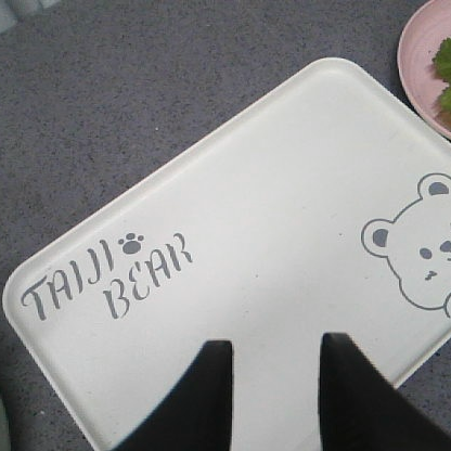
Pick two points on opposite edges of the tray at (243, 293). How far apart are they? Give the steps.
True size ≈ 38.1 cm
Edge pixels: (89, 440), (423, 123)
Size in pixels = √((423 - 89)² + (440 - 123)²) = 460 px
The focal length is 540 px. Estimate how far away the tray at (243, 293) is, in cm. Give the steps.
Distance = focal length · true size / size in pixels = 540 · 38.1 / 460 = 44.7 cm
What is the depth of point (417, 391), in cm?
40.5
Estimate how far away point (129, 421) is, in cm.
39.8
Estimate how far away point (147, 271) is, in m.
0.447
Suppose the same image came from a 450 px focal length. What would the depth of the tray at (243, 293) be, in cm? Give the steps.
Distance = focal length · true size / size in pixels = 450 · 38.1 / 460 = 37.3 cm
